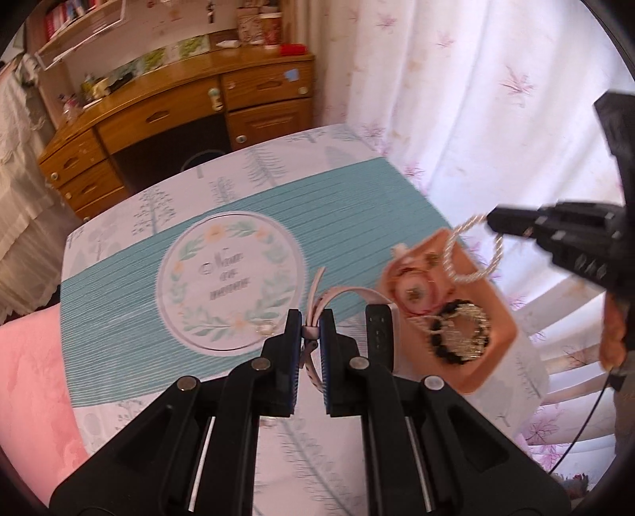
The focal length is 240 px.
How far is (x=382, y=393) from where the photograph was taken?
62 mm

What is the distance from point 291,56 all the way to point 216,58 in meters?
0.36

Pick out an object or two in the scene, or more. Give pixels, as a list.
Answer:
- bead bracelet [472,248]

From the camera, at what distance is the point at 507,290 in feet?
1.16

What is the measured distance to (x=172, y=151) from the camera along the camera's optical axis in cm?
79.2

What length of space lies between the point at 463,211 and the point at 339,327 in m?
0.36

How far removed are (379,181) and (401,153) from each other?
0.743ft

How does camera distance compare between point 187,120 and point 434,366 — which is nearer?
point 434,366

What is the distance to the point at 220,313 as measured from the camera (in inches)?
10.55

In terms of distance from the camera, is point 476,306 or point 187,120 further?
point 187,120

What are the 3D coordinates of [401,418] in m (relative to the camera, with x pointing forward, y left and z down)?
(0.051, -0.024, 0.045)

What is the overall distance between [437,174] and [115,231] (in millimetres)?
632

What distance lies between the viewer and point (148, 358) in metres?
0.23

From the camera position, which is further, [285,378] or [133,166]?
[133,166]

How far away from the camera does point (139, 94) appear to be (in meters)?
0.57

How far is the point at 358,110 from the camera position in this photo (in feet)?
2.01

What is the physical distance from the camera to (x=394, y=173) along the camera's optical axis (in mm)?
408

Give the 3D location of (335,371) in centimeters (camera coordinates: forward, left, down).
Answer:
(7.8, -0.8, 4.3)
